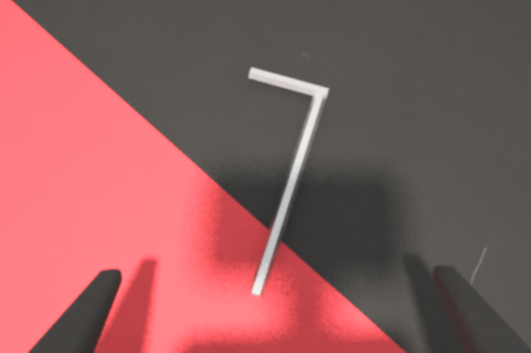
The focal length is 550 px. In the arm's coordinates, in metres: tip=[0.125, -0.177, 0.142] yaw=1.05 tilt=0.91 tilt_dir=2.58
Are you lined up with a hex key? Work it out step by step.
Hex key: at (292, 174)
Where the gripper would land if lowered straight down: (269, 319)
Error right in the picture: about 0.007 m
Error up in the picture: about 0.049 m
Picture right, in the arm's axes = (cos(yaw), sin(yaw)) = (cos(1.05), sin(1.05)) = (0.498, 0.867)
Picture up, in the arm's axes = (-sin(yaw), cos(yaw)) = (-0.867, 0.498)
Move = error right * picture right + error up * picture up = 0.007 * (0.498, 0.867) + 0.049 * (-0.867, 0.498) = (-0.039, 0.030) m
Target = tip + move = (0.125, -0.177) + (-0.039, 0.030) = (0.086, -0.147) m
Distance to move = sqrt((-0.039)^2 + 0.030^2) = 0.049 m
Lined up (within 0.02 m)? 0.049 >= 0.02, so no
